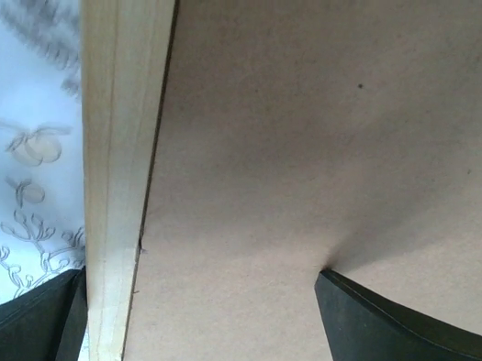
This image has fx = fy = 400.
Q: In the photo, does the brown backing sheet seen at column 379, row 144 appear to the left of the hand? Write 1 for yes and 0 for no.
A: 0
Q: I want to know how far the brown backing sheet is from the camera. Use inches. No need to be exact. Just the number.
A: 4
